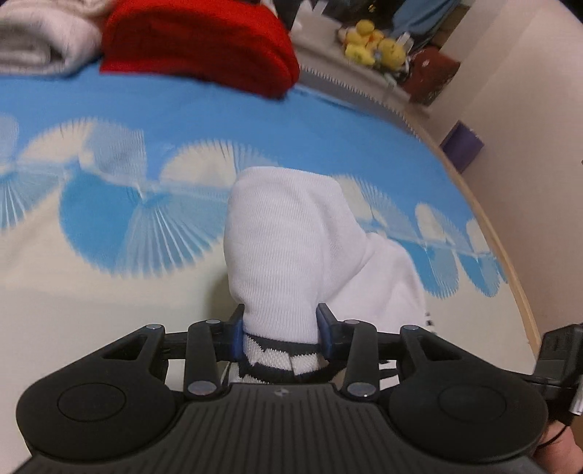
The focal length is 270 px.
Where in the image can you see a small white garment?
(291,248)

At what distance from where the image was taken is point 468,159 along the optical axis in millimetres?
1134

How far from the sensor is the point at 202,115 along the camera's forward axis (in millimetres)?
506

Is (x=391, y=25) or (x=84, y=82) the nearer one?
(x=84, y=82)

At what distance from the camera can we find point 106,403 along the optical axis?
4.5 centimetres

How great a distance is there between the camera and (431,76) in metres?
1.046

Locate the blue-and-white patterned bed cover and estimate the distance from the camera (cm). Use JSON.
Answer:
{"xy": [254, 120], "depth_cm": 57.6}

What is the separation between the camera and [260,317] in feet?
0.418

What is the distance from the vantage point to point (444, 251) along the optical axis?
1.928 feet

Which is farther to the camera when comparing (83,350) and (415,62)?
(415,62)

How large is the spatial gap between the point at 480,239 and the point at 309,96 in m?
0.765

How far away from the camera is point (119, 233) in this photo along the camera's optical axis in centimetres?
28.9

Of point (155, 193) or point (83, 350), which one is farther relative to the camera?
point (155, 193)

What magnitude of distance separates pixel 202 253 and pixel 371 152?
2.008ft

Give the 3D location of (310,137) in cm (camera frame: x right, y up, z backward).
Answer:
(6.5, 26.7, -63.3)

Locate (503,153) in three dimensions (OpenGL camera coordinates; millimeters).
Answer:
(1135, 471, -998)

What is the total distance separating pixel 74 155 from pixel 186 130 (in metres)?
0.220

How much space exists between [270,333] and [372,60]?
1364 millimetres

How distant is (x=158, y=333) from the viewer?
87 millimetres
